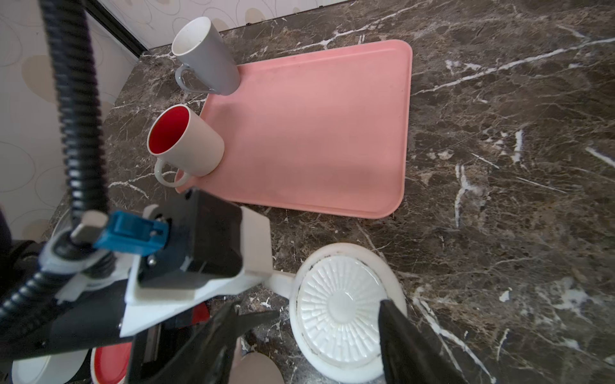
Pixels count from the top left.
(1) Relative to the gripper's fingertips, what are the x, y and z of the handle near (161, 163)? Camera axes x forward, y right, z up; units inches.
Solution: 9.1, -8.6, 3.5
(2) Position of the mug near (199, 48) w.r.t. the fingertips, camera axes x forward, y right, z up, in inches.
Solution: 9.8, -6.7, 10.3
